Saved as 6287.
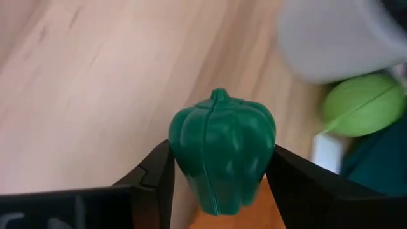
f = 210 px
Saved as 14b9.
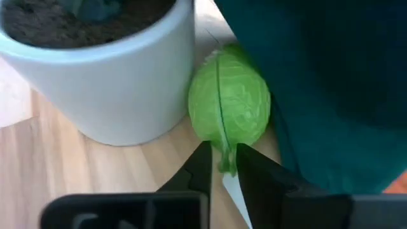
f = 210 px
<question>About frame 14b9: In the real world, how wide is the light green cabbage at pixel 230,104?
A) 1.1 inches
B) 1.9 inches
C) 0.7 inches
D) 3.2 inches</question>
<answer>B) 1.9 inches</answer>
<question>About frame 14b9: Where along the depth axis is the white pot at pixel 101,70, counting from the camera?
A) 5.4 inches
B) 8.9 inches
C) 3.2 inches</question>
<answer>C) 3.2 inches</answer>
